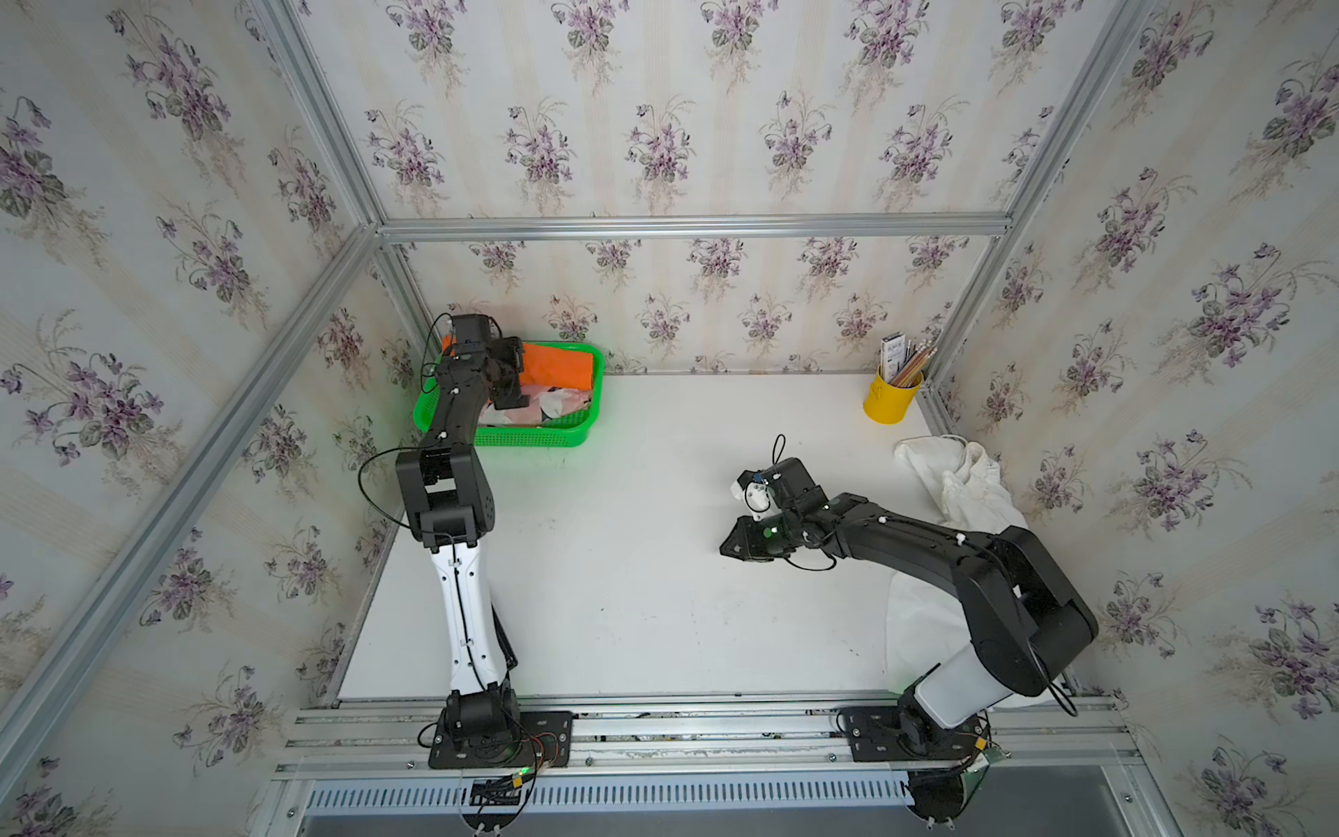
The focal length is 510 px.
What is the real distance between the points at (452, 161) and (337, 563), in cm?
72.3
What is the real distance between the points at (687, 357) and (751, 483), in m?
0.48
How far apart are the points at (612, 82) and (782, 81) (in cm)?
27.2
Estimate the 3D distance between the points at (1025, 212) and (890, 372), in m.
0.37
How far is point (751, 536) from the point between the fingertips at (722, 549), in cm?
10.6
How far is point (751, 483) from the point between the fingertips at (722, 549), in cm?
13.4
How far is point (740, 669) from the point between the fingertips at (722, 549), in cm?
19.1
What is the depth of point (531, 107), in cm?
83.8
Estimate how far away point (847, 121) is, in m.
0.86
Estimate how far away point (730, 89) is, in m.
0.83
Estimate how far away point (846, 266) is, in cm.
107.4
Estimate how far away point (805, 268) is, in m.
1.07
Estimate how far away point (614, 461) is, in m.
1.11
